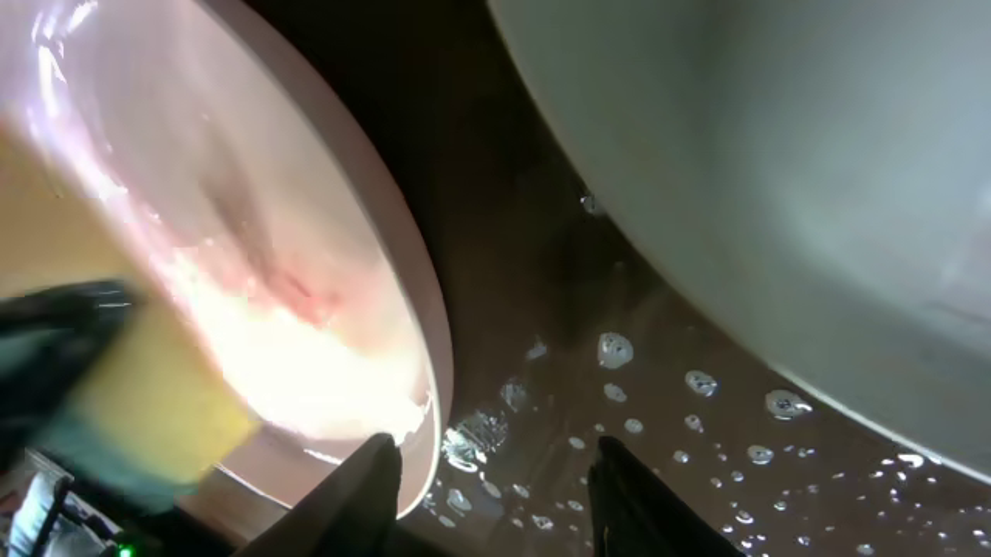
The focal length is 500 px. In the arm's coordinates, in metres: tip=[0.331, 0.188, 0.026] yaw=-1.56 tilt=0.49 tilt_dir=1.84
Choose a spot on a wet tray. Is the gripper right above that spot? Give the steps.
Wet tray: at (651, 386)
Spot straight below the gripper: (553, 360)
Offset right in the picture ≈ 0.023 m
Offset up in the picture ≈ 0.002 m
Picture right, in the arm's axes = (cos(yaw), sin(yaw)) = (cos(-1.56), sin(-1.56)) = (0.011, -1.000)
Picture up, in the arm's axes = (-sin(yaw), cos(yaw)) = (1.000, 0.011)
Move = offset right × picture right + offset up × picture up = 0.023 × (0.011, -1.000) + 0.002 × (1.000, 0.011) = (0.002, -0.023) m
Target = tip + move = (0.331, 0.188) + (0.002, -0.023) = (0.333, 0.165) m
Length of the move = √(0.002² + (-0.023)²) = 0.023 m
Lined up (within 0.02 m)? 0.023 ≥ 0.02, so no
